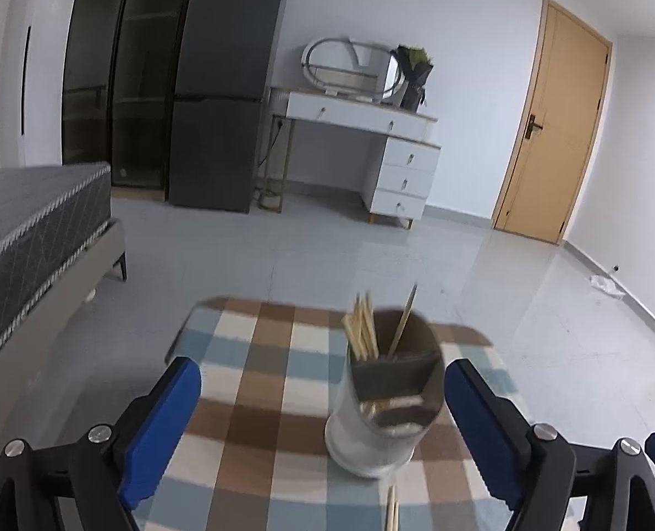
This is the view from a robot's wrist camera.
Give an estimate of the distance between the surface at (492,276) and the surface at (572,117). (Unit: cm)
~181 centimetres
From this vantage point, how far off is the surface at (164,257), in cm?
Somewhere near 132 centimetres.
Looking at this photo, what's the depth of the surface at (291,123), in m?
2.03 metres from the camera.
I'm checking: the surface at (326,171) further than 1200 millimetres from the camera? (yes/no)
Yes.
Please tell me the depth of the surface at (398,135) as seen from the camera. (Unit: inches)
Close to 69 inches.
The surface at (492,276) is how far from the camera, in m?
The camera is 1.78 metres from the surface at (492,276).
